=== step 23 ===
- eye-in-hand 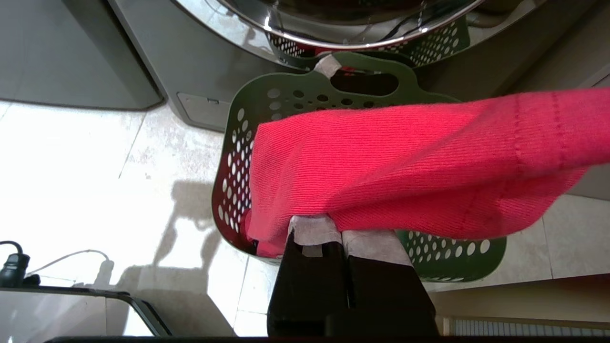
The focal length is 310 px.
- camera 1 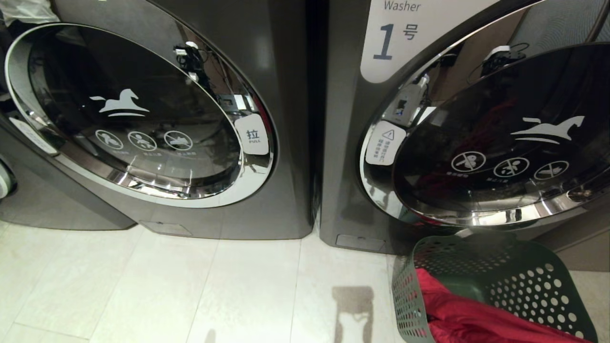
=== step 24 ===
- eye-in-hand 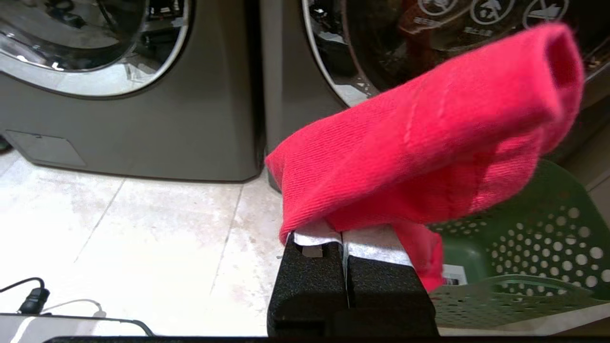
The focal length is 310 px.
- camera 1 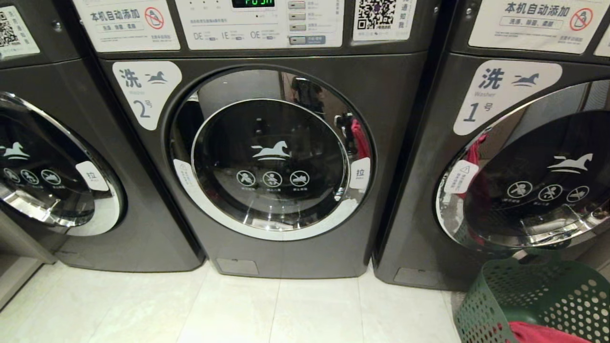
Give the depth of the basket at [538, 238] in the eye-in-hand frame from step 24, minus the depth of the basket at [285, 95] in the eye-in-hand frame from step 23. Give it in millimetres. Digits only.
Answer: 120
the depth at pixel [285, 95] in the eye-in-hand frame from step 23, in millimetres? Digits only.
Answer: 502
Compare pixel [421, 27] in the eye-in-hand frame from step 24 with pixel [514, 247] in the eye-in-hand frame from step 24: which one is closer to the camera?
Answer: pixel [421, 27] in the eye-in-hand frame from step 24
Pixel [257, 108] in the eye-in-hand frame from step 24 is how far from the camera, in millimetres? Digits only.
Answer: 714
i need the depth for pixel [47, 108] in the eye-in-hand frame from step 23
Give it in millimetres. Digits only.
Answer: 766
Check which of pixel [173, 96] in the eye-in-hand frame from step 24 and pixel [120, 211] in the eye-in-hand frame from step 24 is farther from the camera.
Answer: pixel [120, 211] in the eye-in-hand frame from step 24
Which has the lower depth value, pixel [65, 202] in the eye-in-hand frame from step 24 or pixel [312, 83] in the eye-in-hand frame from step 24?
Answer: pixel [312, 83] in the eye-in-hand frame from step 24
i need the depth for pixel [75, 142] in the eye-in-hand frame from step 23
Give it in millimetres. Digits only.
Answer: 736
